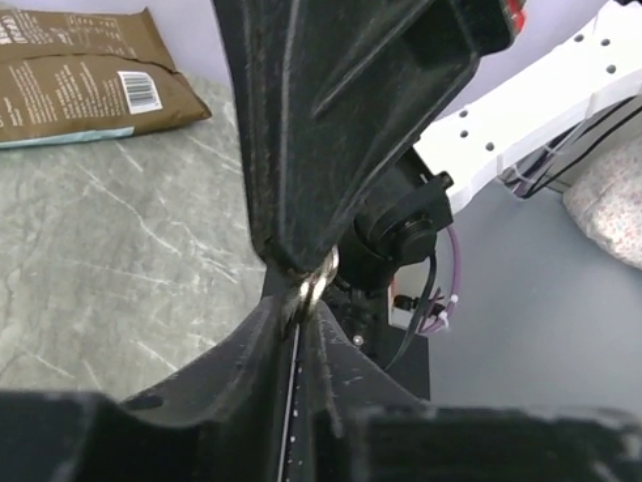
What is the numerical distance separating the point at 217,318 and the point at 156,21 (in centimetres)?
41.0

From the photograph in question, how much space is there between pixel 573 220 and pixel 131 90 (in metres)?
0.62

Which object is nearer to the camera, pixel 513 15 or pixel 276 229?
pixel 276 229

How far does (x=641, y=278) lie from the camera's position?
718mm

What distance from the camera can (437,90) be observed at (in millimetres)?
138

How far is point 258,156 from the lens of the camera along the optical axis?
0.11 m

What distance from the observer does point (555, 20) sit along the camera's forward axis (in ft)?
2.01

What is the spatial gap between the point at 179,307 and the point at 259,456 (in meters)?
0.34

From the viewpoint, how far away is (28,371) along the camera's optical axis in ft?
1.12

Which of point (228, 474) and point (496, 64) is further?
point (496, 64)

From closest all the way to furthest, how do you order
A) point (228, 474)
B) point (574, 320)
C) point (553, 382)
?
1. point (228, 474)
2. point (553, 382)
3. point (574, 320)

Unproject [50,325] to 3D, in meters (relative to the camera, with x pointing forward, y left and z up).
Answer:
(0.366, 0.197, -0.062)

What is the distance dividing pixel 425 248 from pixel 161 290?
0.22 m

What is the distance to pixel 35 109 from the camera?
17.82 inches

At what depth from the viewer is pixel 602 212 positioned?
27.59 inches

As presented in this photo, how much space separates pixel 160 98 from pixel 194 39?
0.16 m

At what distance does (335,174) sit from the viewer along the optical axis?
12.1 centimetres

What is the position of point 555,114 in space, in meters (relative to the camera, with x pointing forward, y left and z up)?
(0.375, -0.171, 0.092)

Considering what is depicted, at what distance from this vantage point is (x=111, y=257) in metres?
0.42

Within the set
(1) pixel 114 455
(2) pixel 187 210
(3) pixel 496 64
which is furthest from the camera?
(3) pixel 496 64

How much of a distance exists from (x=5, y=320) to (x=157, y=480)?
37.7cm

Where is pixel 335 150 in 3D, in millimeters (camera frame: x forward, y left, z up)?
(121, -3, 21)

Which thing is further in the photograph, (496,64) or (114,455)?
(496,64)
